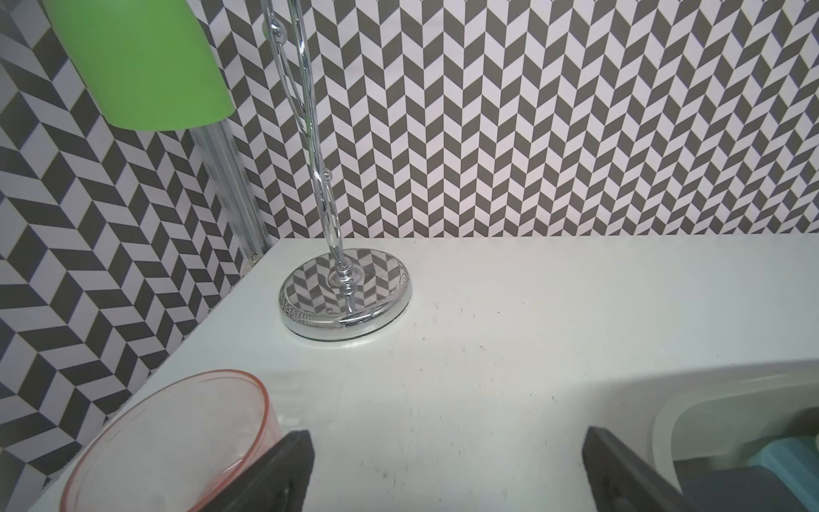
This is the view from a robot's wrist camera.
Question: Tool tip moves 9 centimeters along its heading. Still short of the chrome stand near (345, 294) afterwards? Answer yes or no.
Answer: yes

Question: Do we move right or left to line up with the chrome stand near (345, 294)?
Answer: left

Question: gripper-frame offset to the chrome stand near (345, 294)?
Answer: left: 8.3 centimeters, down: 7.6 centimeters, forward: 19.8 centimeters

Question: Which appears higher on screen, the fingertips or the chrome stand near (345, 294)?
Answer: the chrome stand near (345, 294)

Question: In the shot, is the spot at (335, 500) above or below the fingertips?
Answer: below

